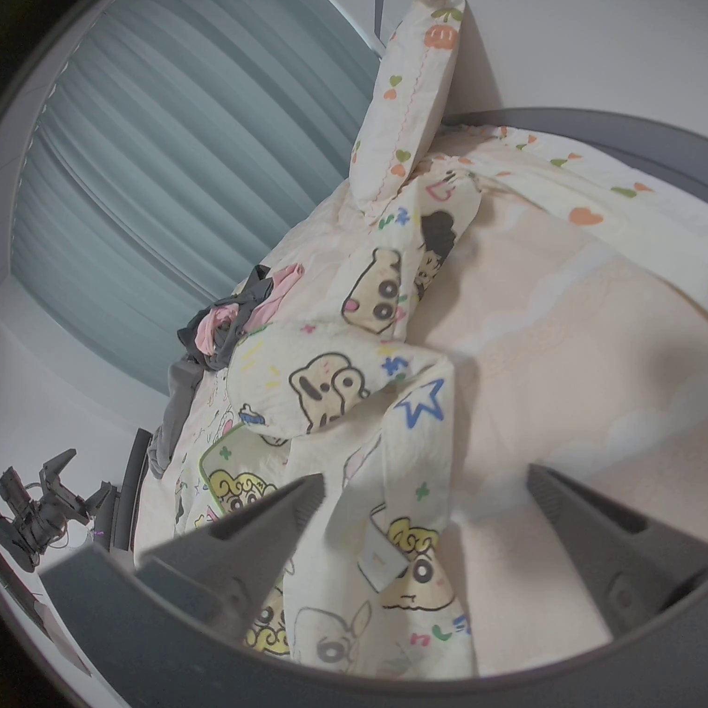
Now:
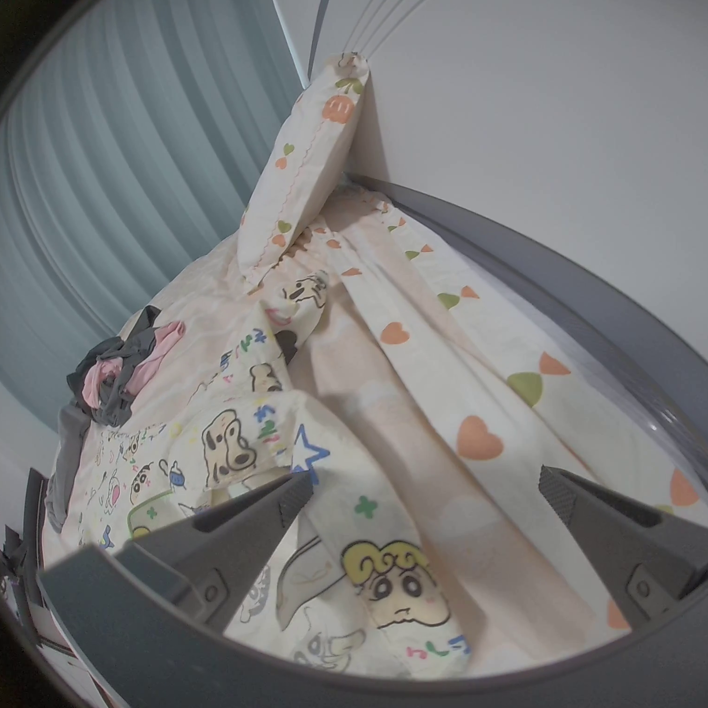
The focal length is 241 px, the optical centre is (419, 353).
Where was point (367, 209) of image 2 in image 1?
[480, 139]
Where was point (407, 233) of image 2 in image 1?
[542, 147]
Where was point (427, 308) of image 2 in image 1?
[605, 198]
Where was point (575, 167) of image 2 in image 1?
out of view
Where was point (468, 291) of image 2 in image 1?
[641, 186]
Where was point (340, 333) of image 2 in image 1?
[516, 221]
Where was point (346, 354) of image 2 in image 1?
[535, 234]
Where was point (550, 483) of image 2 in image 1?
on the gripper
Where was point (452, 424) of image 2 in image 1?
[699, 284]
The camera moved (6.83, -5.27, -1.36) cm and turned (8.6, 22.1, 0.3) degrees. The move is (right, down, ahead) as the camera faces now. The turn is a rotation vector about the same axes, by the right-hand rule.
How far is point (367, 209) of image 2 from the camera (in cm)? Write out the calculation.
Match in image 1: (480, 139)
Lens distortion: too large to triangulate
Depth ≈ 44.1 cm
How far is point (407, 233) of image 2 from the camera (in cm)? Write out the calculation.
Match in image 1: (542, 147)
Lens distortion: too large to triangulate
Depth ≈ 31.2 cm
